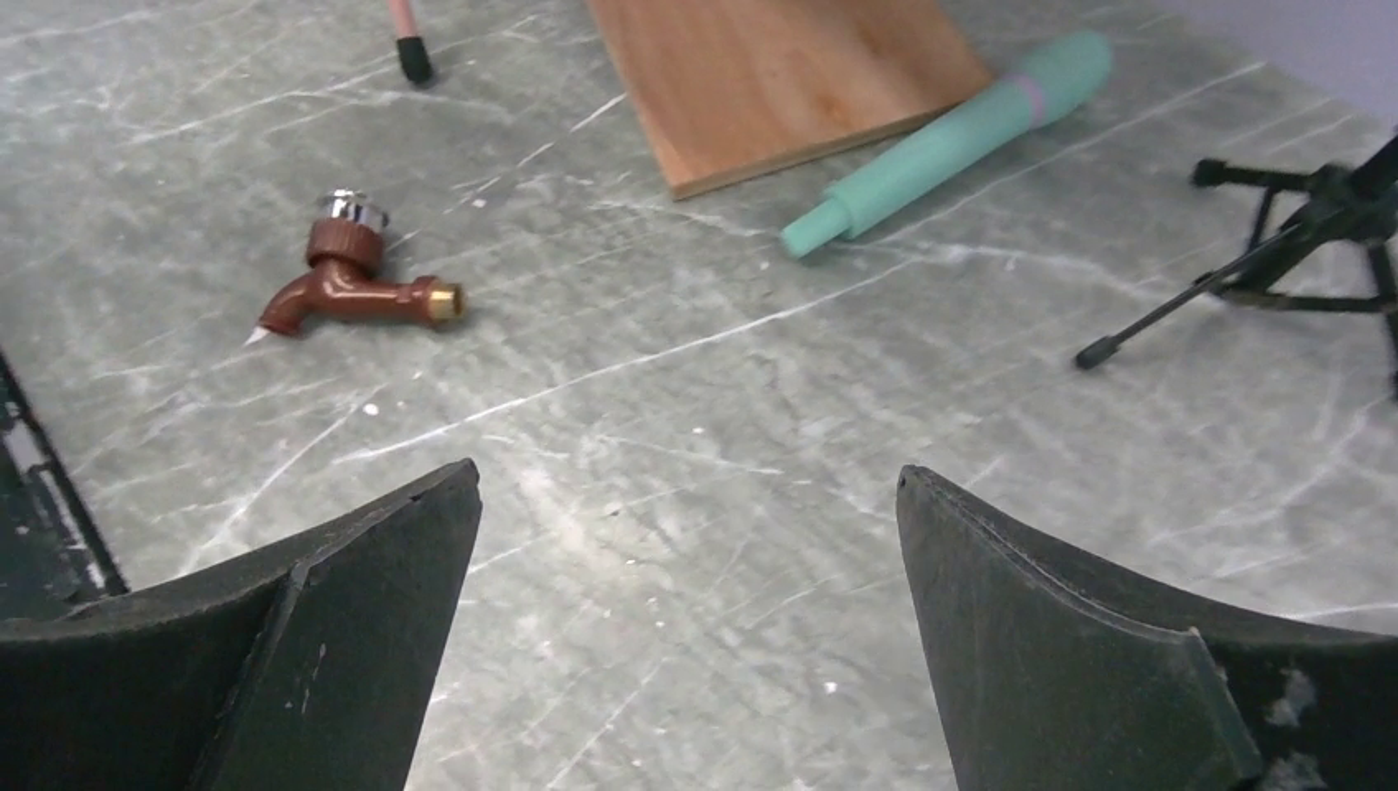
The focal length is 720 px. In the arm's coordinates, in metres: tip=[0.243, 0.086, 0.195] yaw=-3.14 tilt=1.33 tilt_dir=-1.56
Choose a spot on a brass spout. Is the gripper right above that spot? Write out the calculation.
Brass spout: pixel (337, 292)
Going straight down, the gripper lands at: (715, 626)
Gap right in the picture: about -0.202 m
Gap up in the picture: about 0.167 m
Picture right, in the arm's axes = (cos(yaw), sin(yaw)) = (cos(-3.14), sin(-3.14)) = (-1.000, -0.002)
Picture up, in the arm's axes = (-sin(yaw), cos(yaw)) = (0.002, -1.000)
Move = gap right * picture right + gap up * picture up = -0.202 * (-1.000, -0.002) + 0.167 * (0.002, -1.000) = (0.202, -0.167) m
Goal = tip + move = (0.243, 0.086) + (0.202, -0.167) = (0.445, -0.081) m
Distance to move = sqrt(0.202^2 + (-0.167)^2) = 0.262 m
Lined up (within 0.02 m)? 0.262 >= 0.02, so no
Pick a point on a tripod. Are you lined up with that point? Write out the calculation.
Tripod: pixel (1347, 213)
Going straight down, the gripper lands at: (715, 626)
Gap right in the picture: about 0.276 m
Gap up in the picture: about 0.158 m
Picture right, in the arm's axes = (cos(yaw), sin(yaw)) = (cos(-3.14), sin(-3.14)) = (-1.000, -0.002)
Picture up, in the arm's axes = (-sin(yaw), cos(yaw)) = (0.002, -1.000)
Move = gap right * picture right + gap up * picture up = 0.276 * (-1.000, -0.002) + 0.158 * (0.002, -1.000) = (-0.276, -0.159) m
Goal = tip + move = (0.243, 0.086) + (-0.276, -0.159) = (-0.033, -0.073) m
Distance to move = sqrt((-0.276)^2 + (-0.159)^2) = 0.319 m
Lined up (within 0.02 m)? 0.319 >= 0.02, so no
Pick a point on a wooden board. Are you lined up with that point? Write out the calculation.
Wooden board: pixel (769, 81)
Going straight down, the gripper lands at: (715, 626)
Gap right in the picture: about 0.034 m
Gap up in the picture: about 0.332 m
Picture right, in the arm's axes = (cos(yaw), sin(yaw)) = (cos(-3.14), sin(-3.14)) = (-1.000, -0.002)
Picture up, in the arm's axes = (-sin(yaw), cos(yaw)) = (0.002, -1.000)
Move = gap right * picture right + gap up * picture up = 0.034 * (-1.000, -0.002) + 0.332 * (0.002, -1.000) = (-0.033, -0.332) m
Goal = tip + move = (0.243, 0.086) + (-0.033, -0.332) = (0.210, -0.246) m
Distance to move = sqrt((-0.033)^2 + (-0.332)^2) = 0.334 m
Lined up (within 0.02 m)? 0.334 >= 0.02, so no
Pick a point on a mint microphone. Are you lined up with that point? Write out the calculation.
Mint microphone: pixel (1060, 73)
Going straight down, the gripper lands at: (715, 626)
Gap right in the picture: about 0.203 m
Gap up in the picture: about 0.305 m
Picture right, in the arm's axes = (cos(yaw), sin(yaw)) = (cos(-3.14), sin(-3.14)) = (-1.000, -0.002)
Picture up, in the arm's axes = (-sin(yaw), cos(yaw)) = (0.002, -1.000)
Move = gap right * picture right + gap up * picture up = 0.203 * (-1.000, -0.002) + 0.305 * (0.002, -1.000) = (-0.202, -0.305) m
Goal = tip + move = (0.243, 0.086) + (-0.202, -0.305) = (0.041, -0.219) m
Distance to move = sqrt((-0.202)^2 + (-0.305)^2) = 0.366 m
Lined up (within 0.02 m)? 0.366 >= 0.02, so no
